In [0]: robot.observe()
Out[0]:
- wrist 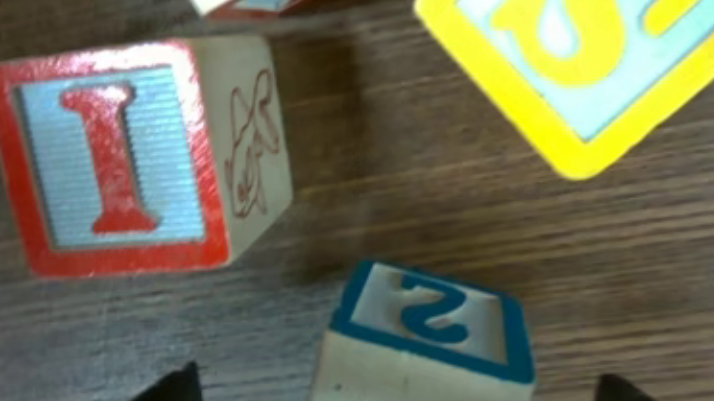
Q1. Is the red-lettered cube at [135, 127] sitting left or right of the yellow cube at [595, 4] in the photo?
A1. left

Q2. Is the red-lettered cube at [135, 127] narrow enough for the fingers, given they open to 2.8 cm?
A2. No.

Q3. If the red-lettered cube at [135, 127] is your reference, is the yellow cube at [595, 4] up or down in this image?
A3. up

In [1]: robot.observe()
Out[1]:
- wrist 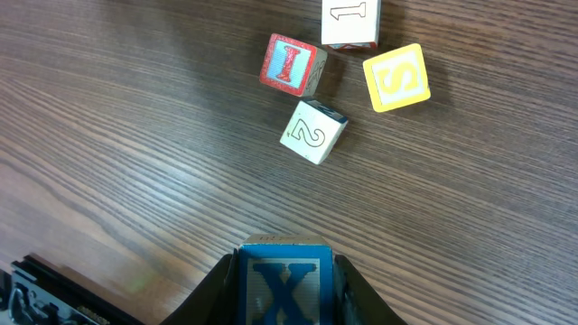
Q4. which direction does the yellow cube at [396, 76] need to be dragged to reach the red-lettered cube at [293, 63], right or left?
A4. left

